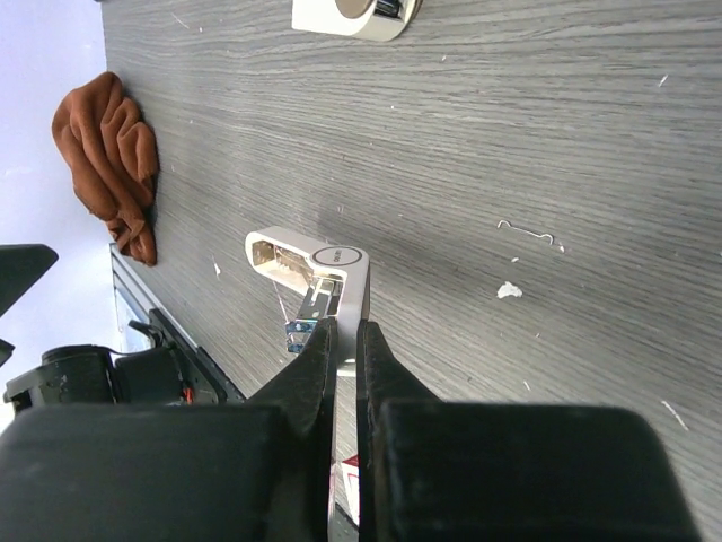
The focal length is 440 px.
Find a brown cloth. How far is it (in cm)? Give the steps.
Pixel: (104, 141)
Opposite edges: (83, 86), (153, 264)
Apparent size = √((153 − 83)² + (264 − 86)²) = 191 px
True size ≈ 19.9 cm
Depth = focal length × true size / apparent size = 440 × 19.9 / 191 = 45.8 cm
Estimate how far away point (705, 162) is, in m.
0.12
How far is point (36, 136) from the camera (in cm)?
56.0
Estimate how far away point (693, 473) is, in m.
0.13
